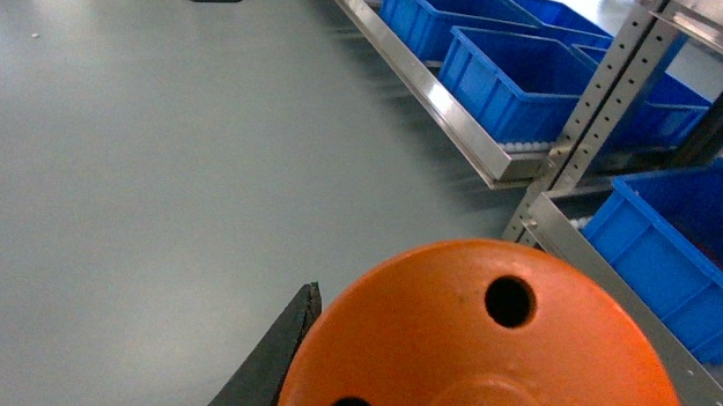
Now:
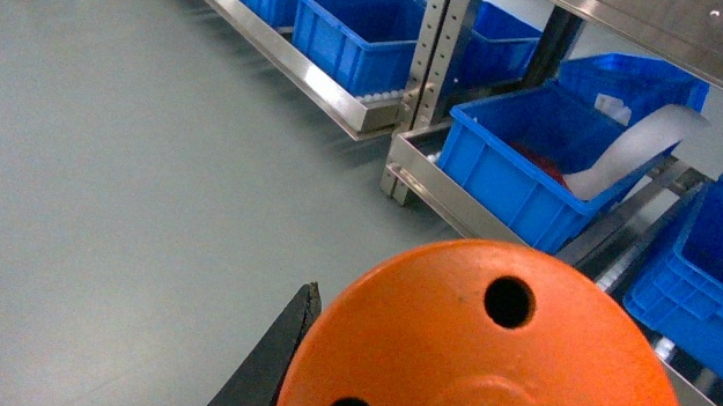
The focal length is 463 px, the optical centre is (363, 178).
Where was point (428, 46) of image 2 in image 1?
[592, 106]
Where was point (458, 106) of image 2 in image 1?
[621, 177]
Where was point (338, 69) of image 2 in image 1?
[484, 113]
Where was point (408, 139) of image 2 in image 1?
[553, 199]
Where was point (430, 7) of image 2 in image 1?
[605, 67]
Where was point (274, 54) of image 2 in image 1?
[416, 86]
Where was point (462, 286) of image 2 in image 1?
moved
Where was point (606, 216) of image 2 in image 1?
out of view
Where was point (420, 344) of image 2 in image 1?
moved
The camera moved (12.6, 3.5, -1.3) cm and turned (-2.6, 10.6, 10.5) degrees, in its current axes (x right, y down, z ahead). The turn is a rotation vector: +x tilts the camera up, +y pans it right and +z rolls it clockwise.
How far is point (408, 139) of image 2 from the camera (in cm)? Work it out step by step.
In image 1: (553, 199)
Lens distortion: small
Without the rotation = (553, 199) rotated by (2.6, -10.6, -10.5) degrees = (458, 152)
Disparity in x = 458 - 408 = 50 px
Pixels from centre = 458 - 363 = 95 px
Depth = (focal length * move right - pixels from centre * move ahead) / disparity = (463 * 12.6 - 95 * (-1.3)) / 50 = (5833.8 - (-123.5)) / 50 = 5957.3 / 50 = 119.1 cm
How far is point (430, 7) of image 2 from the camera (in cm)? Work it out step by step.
In image 1: (605, 67)
Lens distortion: small
Without the rotation = (605, 67) rotated by (2.6, -10.6, -10.5) degrees = (483, 21)
Disparity in x = 483 - 430 = 53 px
Pixels from centre = 483 - 363 = 120 px
Depth = (focal length * move right - pixels from centre * move ahead) / disparity = (463 * 12.6 - 120 * (-1.3)) / 53 = (5833.8 - (-156)) / 53 = 5989.8 / 53 = 113.0 cm
